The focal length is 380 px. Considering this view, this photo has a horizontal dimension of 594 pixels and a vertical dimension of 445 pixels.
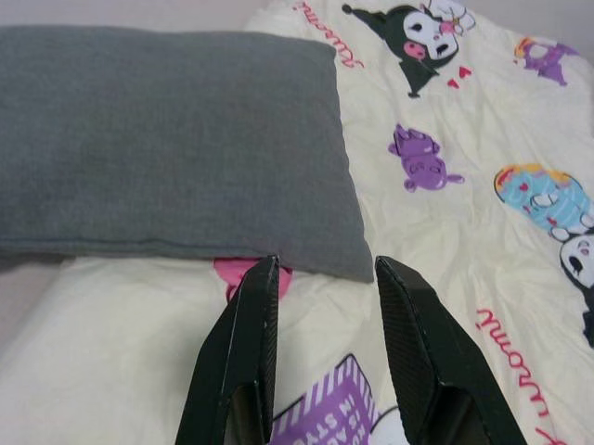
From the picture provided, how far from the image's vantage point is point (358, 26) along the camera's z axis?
2.095 feet

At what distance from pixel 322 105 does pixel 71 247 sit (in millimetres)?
250

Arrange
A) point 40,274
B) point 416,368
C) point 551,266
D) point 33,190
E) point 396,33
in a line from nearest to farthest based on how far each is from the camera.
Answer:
point 416,368
point 33,190
point 40,274
point 551,266
point 396,33

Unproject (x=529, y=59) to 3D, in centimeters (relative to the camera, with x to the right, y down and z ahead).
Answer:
(42.8, -29.1, 68.6)

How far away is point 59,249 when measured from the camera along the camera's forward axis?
0.914 ft

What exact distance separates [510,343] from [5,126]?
481mm

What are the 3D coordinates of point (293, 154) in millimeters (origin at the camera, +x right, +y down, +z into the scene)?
(-3, -54, 320)

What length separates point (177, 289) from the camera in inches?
12.10

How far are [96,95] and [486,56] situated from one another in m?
0.662

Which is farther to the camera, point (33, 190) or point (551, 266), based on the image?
point (551, 266)

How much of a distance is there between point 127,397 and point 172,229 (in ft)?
0.405

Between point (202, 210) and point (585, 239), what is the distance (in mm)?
500

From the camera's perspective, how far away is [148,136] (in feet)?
0.922

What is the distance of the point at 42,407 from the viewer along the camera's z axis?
0.250 metres

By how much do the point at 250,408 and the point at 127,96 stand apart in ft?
0.921

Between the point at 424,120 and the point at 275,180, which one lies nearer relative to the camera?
the point at 275,180

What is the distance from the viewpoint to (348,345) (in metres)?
0.326

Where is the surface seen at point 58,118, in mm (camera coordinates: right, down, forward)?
(-172, -71, 267)

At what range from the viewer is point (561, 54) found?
0.693 m

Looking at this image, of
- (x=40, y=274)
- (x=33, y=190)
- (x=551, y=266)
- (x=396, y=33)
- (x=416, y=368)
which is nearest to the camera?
(x=416, y=368)

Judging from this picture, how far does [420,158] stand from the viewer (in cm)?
51.2

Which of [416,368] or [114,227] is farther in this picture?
[114,227]

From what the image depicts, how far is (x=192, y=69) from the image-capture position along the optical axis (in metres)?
0.319
